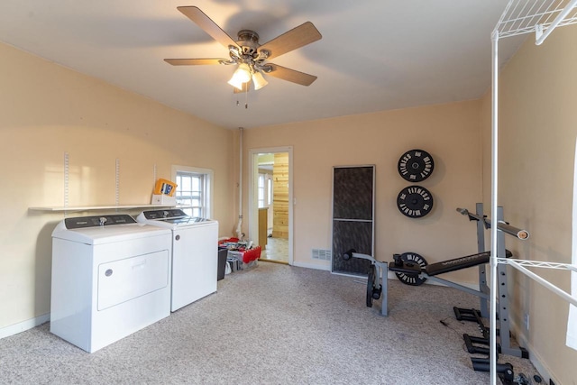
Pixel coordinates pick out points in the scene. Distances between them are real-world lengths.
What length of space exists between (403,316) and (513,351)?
34.5 inches

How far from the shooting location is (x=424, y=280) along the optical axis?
3502mm

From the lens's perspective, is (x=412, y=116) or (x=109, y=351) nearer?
(x=109, y=351)

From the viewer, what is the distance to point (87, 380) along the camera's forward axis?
1.74 metres

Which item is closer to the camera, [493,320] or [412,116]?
[493,320]

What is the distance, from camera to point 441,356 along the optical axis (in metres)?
2.01

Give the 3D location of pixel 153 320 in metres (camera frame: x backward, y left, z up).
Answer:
(-2.50, 1.33, -1.26)

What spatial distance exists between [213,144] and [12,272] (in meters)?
2.97

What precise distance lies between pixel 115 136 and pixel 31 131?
75 cm

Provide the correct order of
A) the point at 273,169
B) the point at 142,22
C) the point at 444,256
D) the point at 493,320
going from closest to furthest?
1. the point at 493,320
2. the point at 142,22
3. the point at 444,256
4. the point at 273,169

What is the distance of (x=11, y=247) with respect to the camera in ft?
7.30

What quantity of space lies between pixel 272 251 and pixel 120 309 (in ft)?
12.1

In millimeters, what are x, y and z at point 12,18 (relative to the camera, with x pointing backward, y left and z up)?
(-1876, 2044, 1287)

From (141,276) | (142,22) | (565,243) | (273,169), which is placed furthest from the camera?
(273,169)

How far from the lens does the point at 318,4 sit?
1.71 meters

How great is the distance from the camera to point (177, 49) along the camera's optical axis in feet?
7.34

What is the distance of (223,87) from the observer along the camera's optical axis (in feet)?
9.82

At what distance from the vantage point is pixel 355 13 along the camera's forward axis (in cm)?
178

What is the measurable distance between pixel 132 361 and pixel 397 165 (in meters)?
3.73

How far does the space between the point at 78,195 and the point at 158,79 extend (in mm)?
1497

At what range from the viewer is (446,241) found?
137 inches

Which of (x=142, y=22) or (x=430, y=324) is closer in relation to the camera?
(x=142, y=22)

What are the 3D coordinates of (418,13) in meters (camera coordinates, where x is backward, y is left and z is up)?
(-1.79, -0.92, 1.26)
